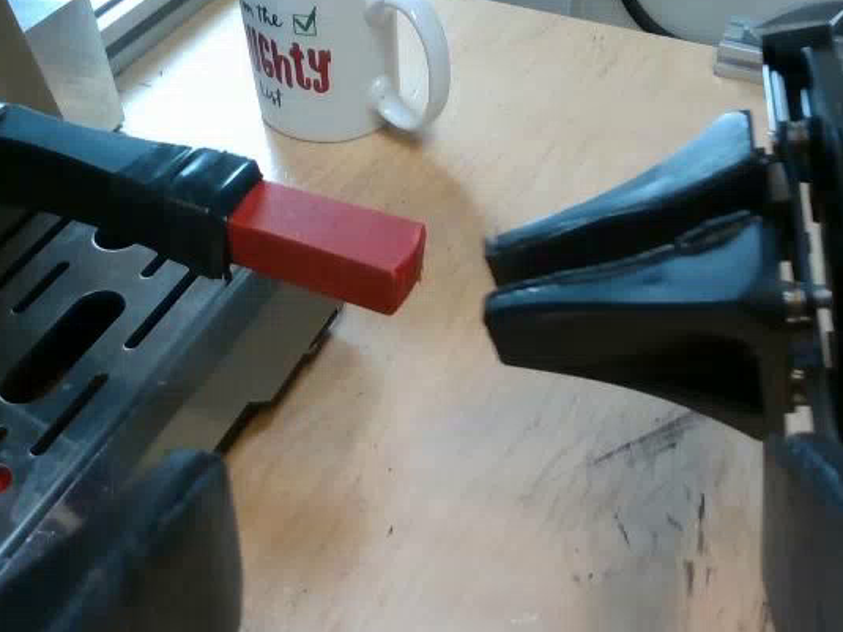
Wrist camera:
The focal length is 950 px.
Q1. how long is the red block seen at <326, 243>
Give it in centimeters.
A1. Measured along its longest side, the red block seen at <326, 243> is about 4.9 cm.

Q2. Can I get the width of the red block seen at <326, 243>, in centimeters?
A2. The true width of the red block seen at <326, 243> is 2.4 cm.

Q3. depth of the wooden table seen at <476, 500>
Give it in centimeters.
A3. The wooden table seen at <476, 500> appears at a camera distance of 36.0 cm.

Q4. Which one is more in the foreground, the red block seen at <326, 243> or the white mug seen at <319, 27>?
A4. Between the red block seen at <326, 243> and the white mug seen at <319, 27>, the one closer to the camera is the red block.

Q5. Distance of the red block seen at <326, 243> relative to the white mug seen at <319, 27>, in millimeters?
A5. Going straight from the white mug seen at <319, 27> to the red block seen at <326, 243> covers 274 mm.

